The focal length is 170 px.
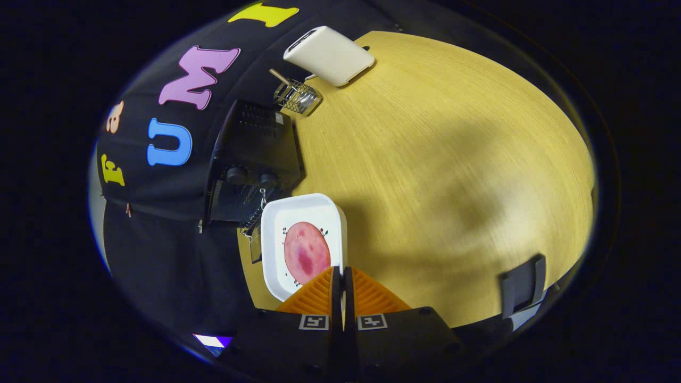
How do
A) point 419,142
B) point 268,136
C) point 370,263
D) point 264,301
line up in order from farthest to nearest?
point 264,301, point 268,136, point 370,263, point 419,142

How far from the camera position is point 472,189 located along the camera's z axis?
152 millimetres

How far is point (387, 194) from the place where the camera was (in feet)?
0.75

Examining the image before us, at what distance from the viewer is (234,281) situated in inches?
29.79

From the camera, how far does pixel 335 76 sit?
10.62 inches

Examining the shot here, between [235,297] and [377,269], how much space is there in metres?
1.00

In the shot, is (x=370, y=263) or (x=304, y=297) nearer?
(x=304, y=297)

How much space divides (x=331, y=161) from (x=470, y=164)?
0.23 meters

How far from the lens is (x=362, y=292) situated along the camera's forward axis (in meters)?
0.10

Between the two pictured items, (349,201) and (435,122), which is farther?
(349,201)

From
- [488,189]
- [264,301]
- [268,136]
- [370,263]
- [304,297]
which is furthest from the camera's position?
[264,301]

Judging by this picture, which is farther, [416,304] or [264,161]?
[264,161]

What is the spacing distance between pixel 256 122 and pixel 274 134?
0.174 feet

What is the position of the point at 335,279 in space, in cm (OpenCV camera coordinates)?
(-0.7, 7.1, 11.9)

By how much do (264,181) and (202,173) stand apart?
846mm

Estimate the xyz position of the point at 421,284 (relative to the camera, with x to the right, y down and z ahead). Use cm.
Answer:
(9.7, 12.6, 18.1)

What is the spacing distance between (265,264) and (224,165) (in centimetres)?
19.2

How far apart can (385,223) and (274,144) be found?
271 millimetres

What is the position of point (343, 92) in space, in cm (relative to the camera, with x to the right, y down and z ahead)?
(-0.4, -26.2, 31.2)

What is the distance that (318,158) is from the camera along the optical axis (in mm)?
339

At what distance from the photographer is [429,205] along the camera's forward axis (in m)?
0.19

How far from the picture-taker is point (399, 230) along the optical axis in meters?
0.21

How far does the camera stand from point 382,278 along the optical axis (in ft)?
0.73
